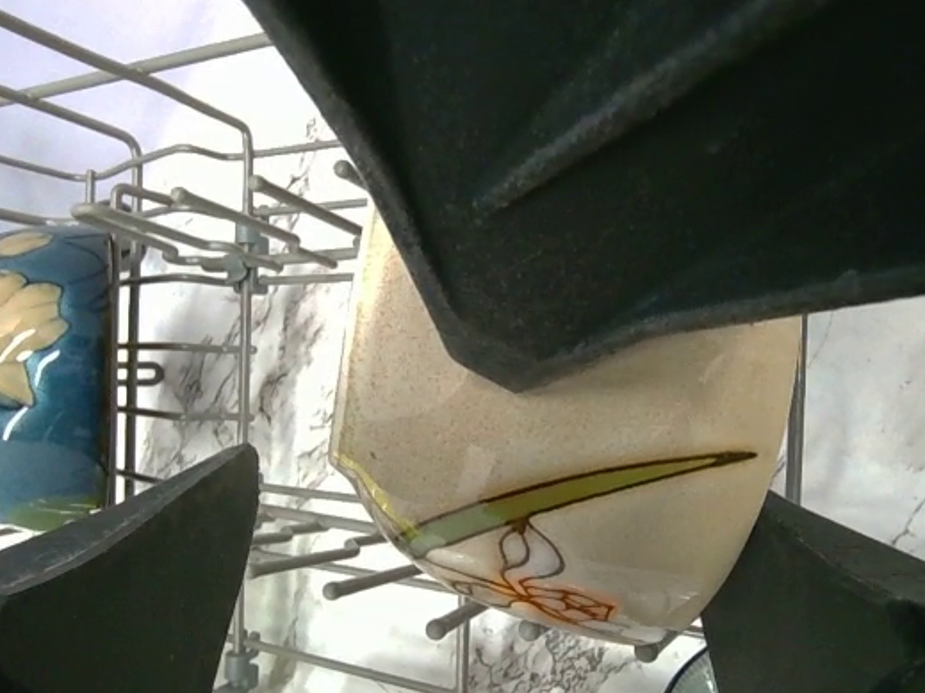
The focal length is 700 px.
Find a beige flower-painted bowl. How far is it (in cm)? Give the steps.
Location: (589, 503)
Edge pixels: (340, 392), (764, 494)
Size in the image = sqrt((764 - 340)^2 + (494 - 392)^2) = 436 px
Real size: about 6.7 cm
Depth = focal length * real size / size in the image = 700 * 6.7 / 436 = 10.8 cm
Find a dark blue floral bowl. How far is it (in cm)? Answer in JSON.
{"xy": [18, 387], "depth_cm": 22.3}
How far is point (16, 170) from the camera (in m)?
0.323
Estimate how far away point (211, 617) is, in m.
0.125
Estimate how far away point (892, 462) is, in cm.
22.8
